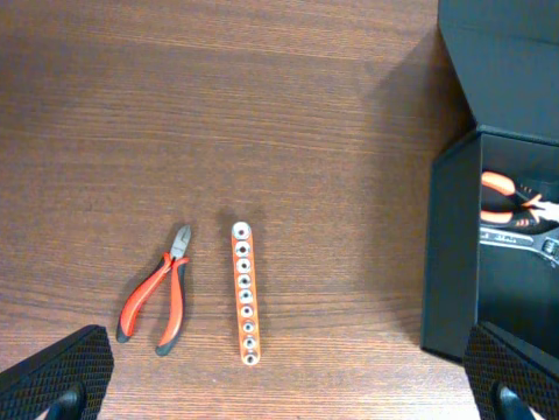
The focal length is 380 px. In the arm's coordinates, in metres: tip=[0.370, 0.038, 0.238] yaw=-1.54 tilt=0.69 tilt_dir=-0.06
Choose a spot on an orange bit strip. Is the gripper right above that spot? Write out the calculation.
Orange bit strip: at (245, 292)
Where the gripper would land: (269, 313)
Offset right in the image ≈ -0.021 m
Offset up in the image ≈ 0.018 m
Image right, in the arm's axes = (cos(yaw), sin(yaw)) = (cos(-1.54), sin(-1.54)) = (0.031, -1.000)
Image up, in the arm's axes = (-sin(yaw), cos(yaw)) = (1.000, 0.031)
Move = offset right × image right + offset up × image up = -0.021 × (0.031, -1.000) + 0.018 × (1.000, 0.031) = (0.017, 0.022) m
New position = tip + move = (0.370, 0.038) + (0.017, 0.022) = (0.387, 0.060) m
Distance to move = √(0.017² + 0.022²) = 0.028 m
Lined up (within 0.02 m)? 0.028 ≥ 0.02, so no
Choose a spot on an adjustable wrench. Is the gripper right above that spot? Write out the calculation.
Adjustable wrench: at (535, 243)
Where the gripper would land: (269, 313)
Offset right in the image ≈ 0.254 m
Offset up in the image ≈ 0.066 m
Image right, in the arm's axes = (cos(yaw), sin(yaw)) = (cos(-1.54), sin(-1.54)) = (0.031, -1.000)
Image up, in the arm's axes = (-sin(yaw), cos(yaw)) = (1.000, 0.031)
Move = offset right × image right + offset up × image up = 0.254 × (0.031, -1.000) + 0.066 × (1.000, 0.031) = (0.074, -0.252) m
New position = tip + move = (0.370, 0.038) + (0.074, -0.252) = (0.444, -0.214) m
Distance to move = √(0.074² + (-0.252)²) = 0.263 m
Lined up (within 0.02 m)? 0.263 ≥ 0.02, so no
